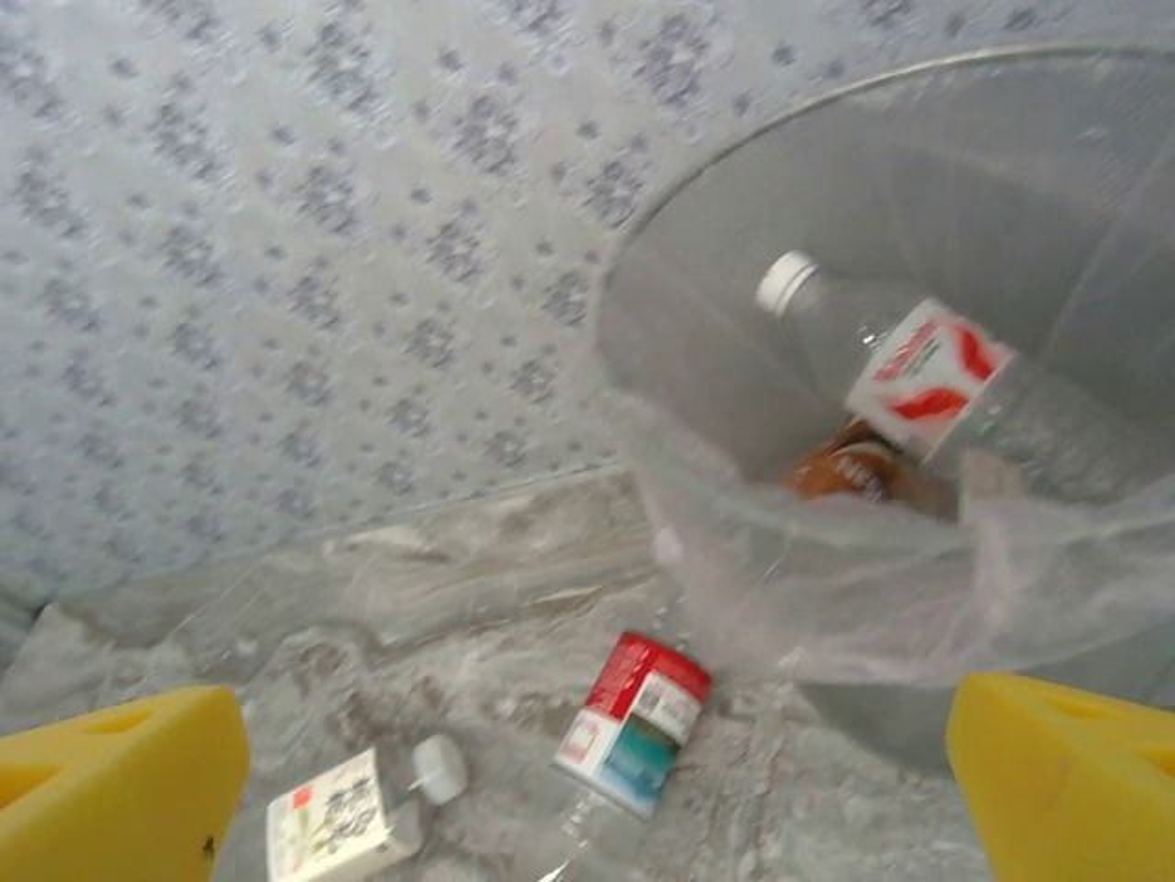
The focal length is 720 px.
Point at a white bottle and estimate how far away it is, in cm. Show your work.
Position in the image: (887, 353)
Endpoints: (916, 455), (989, 337)
Apparent size = √((989 − 916)² + (455 − 337)²) = 139 px
Real size ≈ 6.2 cm
Depth = focal length × real size / apparent size = 720 × 6.2 / 139 = 32.1 cm
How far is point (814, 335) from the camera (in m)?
0.366
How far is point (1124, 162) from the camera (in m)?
0.304
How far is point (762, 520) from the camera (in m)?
0.200
